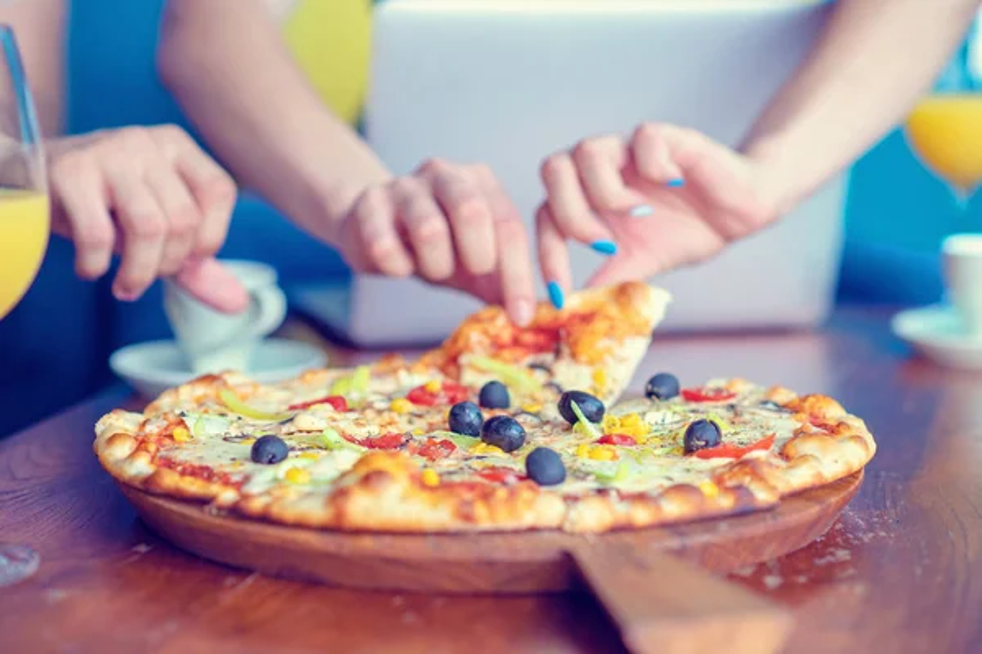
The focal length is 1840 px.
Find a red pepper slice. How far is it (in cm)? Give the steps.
Location: (734, 450)
Endpoints: (693, 455), (773, 442)
Apparent size = sqrt((773 - 693)^2 + (455 - 442)^2) = 81 px
Real size ≈ 3.3 cm
Distance = focal length * real size / apparent size = 1840 * 3.3 / 81 = 75.0 cm
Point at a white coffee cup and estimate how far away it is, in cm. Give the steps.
Location: (226, 329)
Endpoints: (179, 345), (280, 290)
Apparent size = sqrt((280 - 179)^2 + (345 - 290)^2) = 115 px
Real size ≈ 6.3 cm
Distance = focal length * real size / apparent size = 1840 * 6.3 / 115 = 100.8 cm
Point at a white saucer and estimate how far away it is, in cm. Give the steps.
Location: (175, 370)
Endpoints: (110, 367), (326, 357)
Apparent size = sqrt((326 - 110)^2 + (367 - 357)^2) = 216 px
Real size ≈ 12.0 cm
Distance = focal length * real size / apparent size = 1840 * 12.0 / 216 = 102.2 cm
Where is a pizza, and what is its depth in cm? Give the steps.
Location: (488, 432)
Endpoints: (95, 445), (861, 425)
Apparent size = sqrt((861 - 95)^2 + (445 - 425)^2) = 766 px
Real size ≈ 32.0 cm
Distance = focal length * real size / apparent size = 1840 * 32.0 / 766 = 76.9 cm
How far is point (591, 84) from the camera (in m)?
1.061
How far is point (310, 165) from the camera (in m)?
1.038
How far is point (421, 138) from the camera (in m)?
1.063
